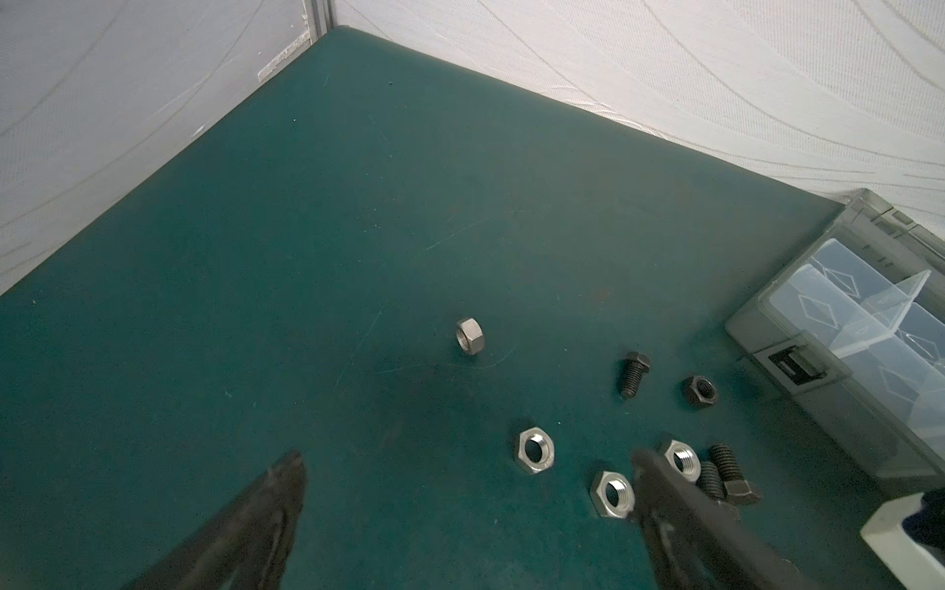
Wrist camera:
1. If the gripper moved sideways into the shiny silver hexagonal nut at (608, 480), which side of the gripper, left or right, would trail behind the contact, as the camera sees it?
left
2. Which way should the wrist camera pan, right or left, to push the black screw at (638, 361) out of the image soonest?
left
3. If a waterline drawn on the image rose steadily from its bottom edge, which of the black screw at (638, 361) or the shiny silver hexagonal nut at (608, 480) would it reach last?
the black screw
